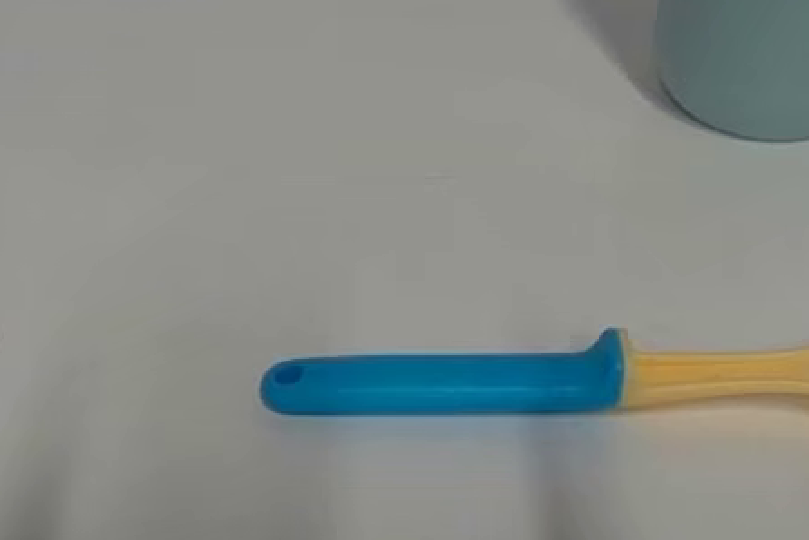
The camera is 17.6 cm above the table.
